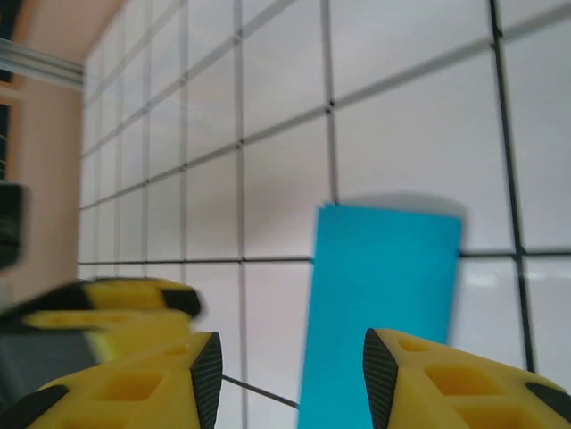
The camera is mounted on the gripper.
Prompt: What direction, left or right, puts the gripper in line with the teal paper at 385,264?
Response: Right

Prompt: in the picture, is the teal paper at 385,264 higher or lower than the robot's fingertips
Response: Higher

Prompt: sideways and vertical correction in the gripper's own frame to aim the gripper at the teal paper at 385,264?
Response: 5.5 cm right, then 4.0 cm down

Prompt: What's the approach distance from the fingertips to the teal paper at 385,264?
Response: ~10.0 cm

